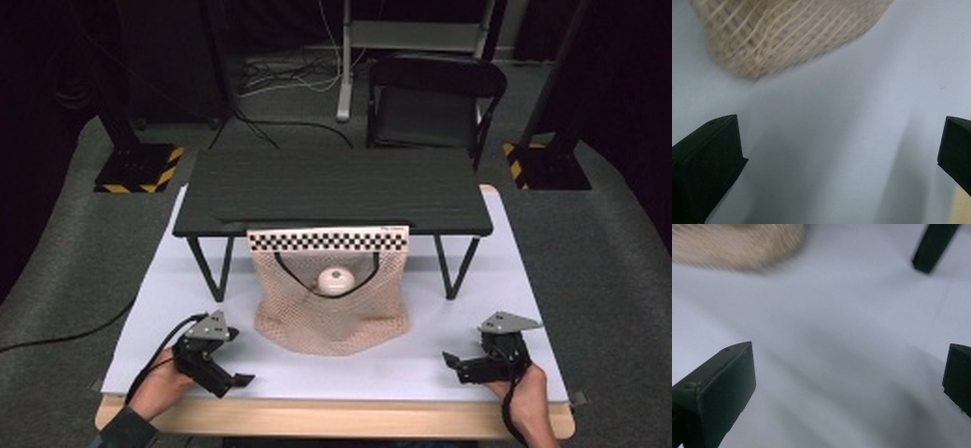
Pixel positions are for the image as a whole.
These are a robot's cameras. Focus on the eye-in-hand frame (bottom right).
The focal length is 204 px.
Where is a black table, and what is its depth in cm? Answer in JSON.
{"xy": [931, 246], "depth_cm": 13.5}
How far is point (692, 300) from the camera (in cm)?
14.0
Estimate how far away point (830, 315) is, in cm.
13.3
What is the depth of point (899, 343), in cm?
12.3
